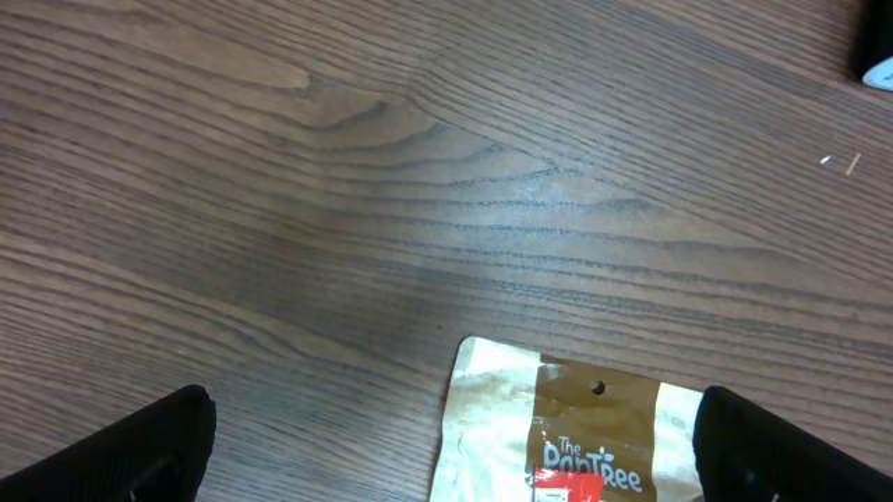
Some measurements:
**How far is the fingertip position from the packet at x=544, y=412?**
The straight-line distance between the gripper tips and the packet at x=544, y=412 is 16.8 centimeters.

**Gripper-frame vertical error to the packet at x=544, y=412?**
For the arm to point straight at the packet at x=544, y=412, its up/down shift in gripper coordinates is 11.4 centimeters down.

